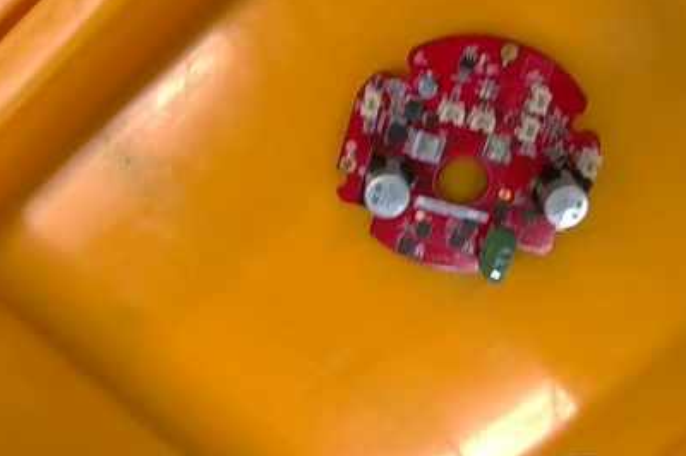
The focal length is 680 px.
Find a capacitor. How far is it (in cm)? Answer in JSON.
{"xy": [386, 192], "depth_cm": 22.9}
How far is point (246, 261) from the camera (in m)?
0.258
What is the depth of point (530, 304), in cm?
26.9
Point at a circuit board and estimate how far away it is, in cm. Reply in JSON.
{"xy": [520, 117], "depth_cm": 23.6}
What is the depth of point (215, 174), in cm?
24.9
